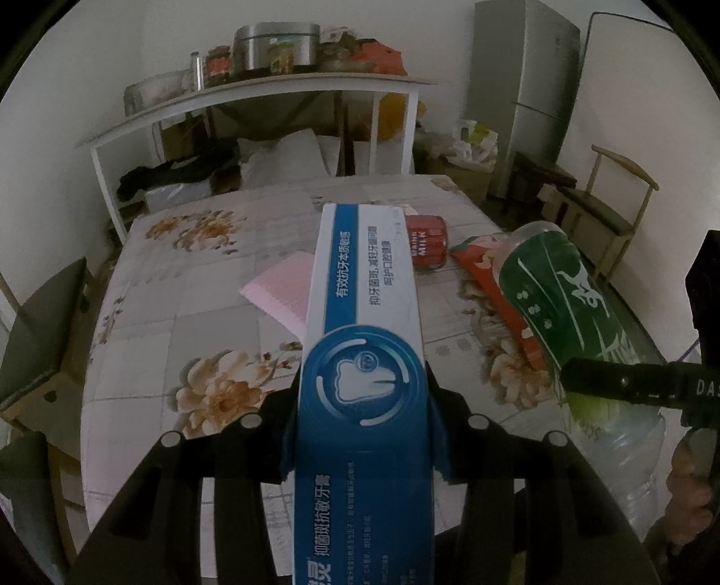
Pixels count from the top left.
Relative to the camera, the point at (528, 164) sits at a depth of 116cm.
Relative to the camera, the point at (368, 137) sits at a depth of 146cm.
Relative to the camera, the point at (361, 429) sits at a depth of 10cm.
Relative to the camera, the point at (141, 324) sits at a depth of 25cm.
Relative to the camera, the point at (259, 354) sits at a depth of 24cm.
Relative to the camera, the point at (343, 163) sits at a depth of 137cm.
